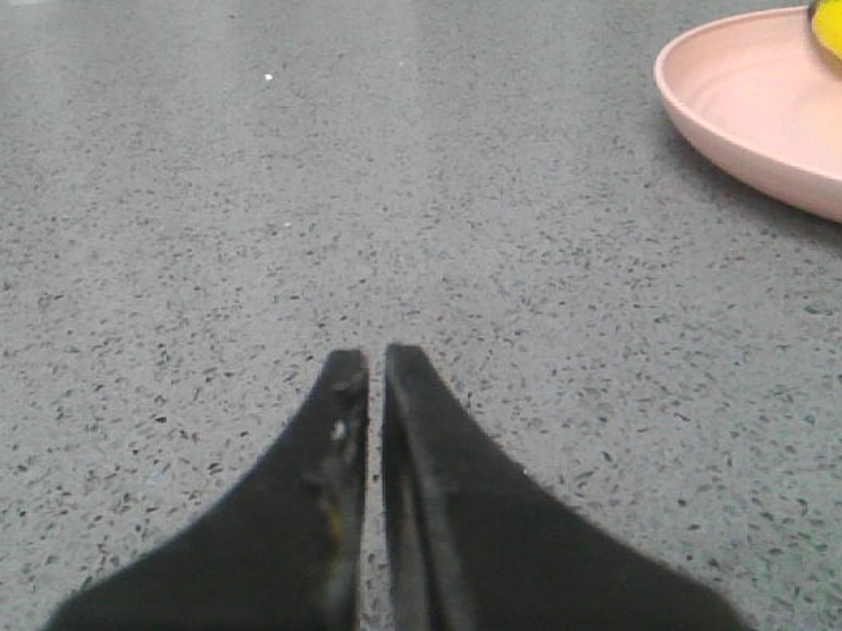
- L/R of the plate at (769, 107) w.r.t. gripper: Right.
- fingers to the plate at (769, 107) forward along the tool axis: 23.6cm.
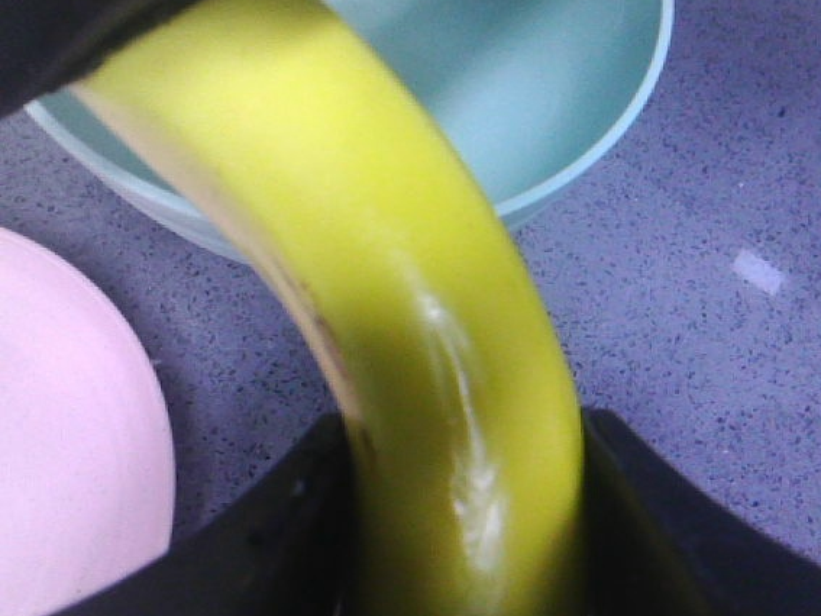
- L/R of the plate at (84, 426) w.r.t. gripper: Left.
- fingers to the plate at (84, 426) forward along the tool axis: 10.0cm.
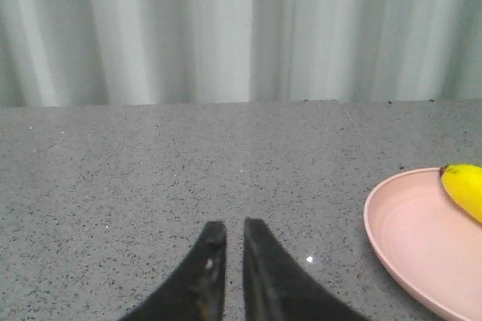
- L/R of the plate at (435, 250) w.r.t. gripper: Right.
- fingers to the plate at (435, 250) forward along the tool axis: 19.4cm.
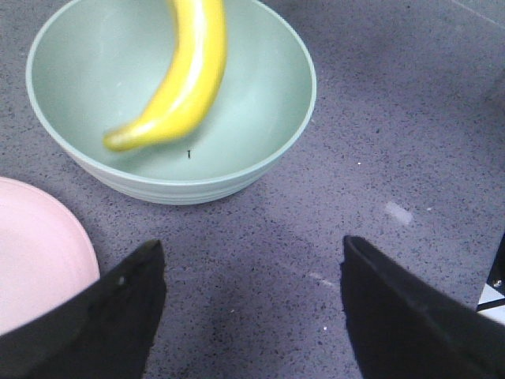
- L/R of the plate at (48, 258) w.r.t. gripper: Left.
- fingers to the plate at (48, 258) forward along the tool axis: 14.0cm.
